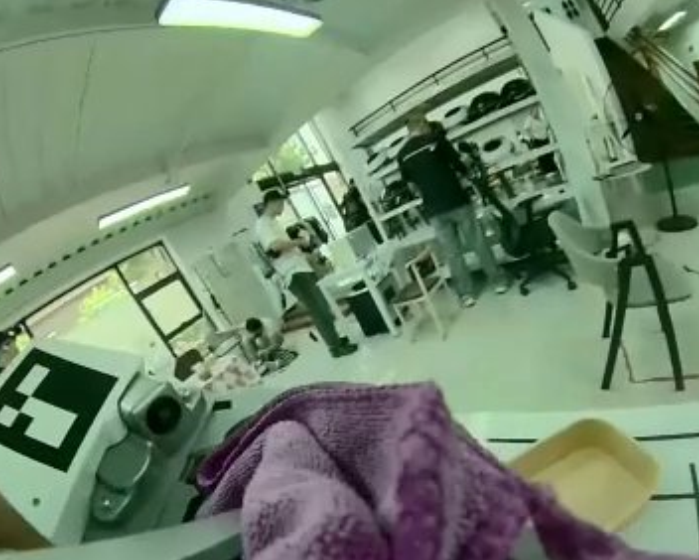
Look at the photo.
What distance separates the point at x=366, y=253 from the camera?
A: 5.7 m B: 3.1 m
B: 3.1 m
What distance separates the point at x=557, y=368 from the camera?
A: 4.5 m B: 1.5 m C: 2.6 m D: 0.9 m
B: 1.5 m
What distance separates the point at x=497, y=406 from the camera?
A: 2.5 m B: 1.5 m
B: 1.5 m
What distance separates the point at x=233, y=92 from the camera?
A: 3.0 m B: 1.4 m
A: 3.0 m
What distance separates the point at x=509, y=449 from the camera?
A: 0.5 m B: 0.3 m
B: 0.3 m
